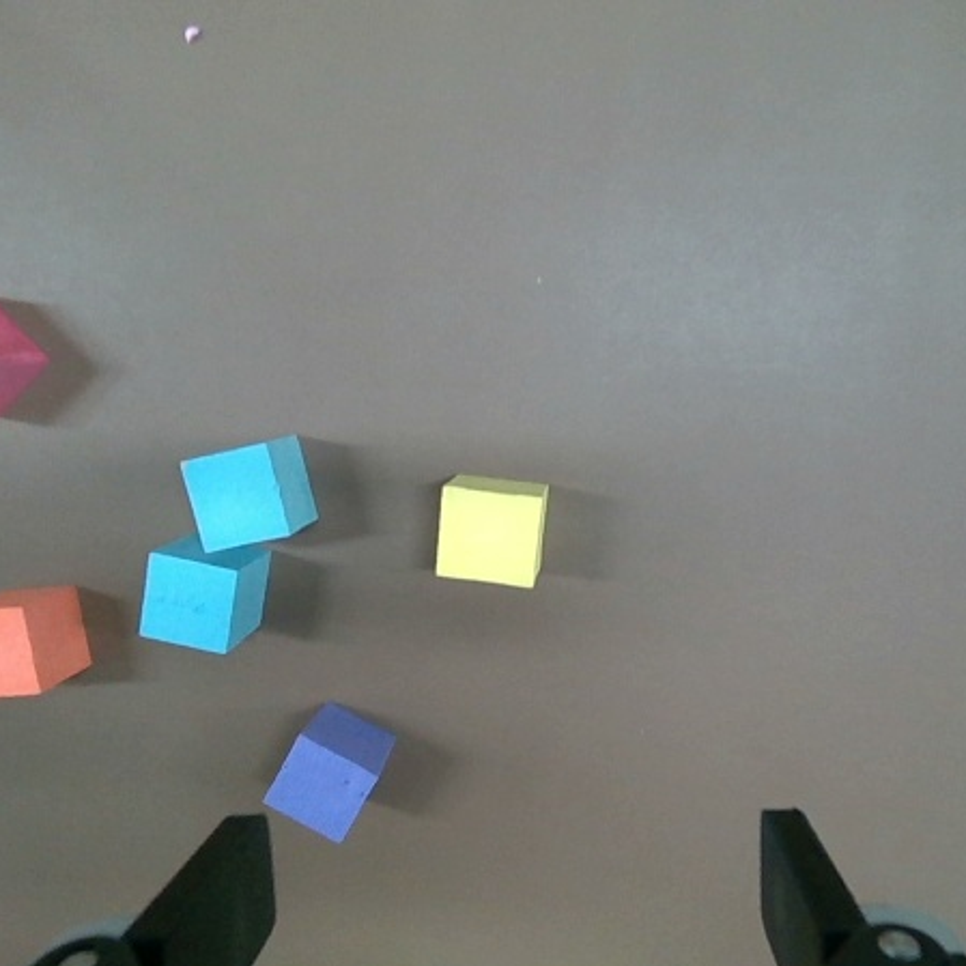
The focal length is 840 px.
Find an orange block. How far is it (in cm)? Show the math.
Position in the image: (16, 644)
Endpoints: (5, 593), (25, 694)
Apparent size = sqrt((25 - 5)^2 + (694 - 593)^2) = 103 px
Real size ≈ 7.0 cm
Distance = focal length * real size / apparent size = 840 * 7.0 / 103 = 57.1 cm
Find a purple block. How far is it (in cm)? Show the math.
Position in the image: (336, 762)
Endpoints: (302, 822), (358, 720)
Apparent size = sqrt((358 - 302)^2 + (822 - 720)^2) = 116 px
Real size ≈ 7.7 cm
Distance = focal length * real size / apparent size = 840 * 7.7 / 116 = 55.8 cm
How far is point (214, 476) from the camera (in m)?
0.525
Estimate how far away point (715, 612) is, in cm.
59.2
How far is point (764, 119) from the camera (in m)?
0.531
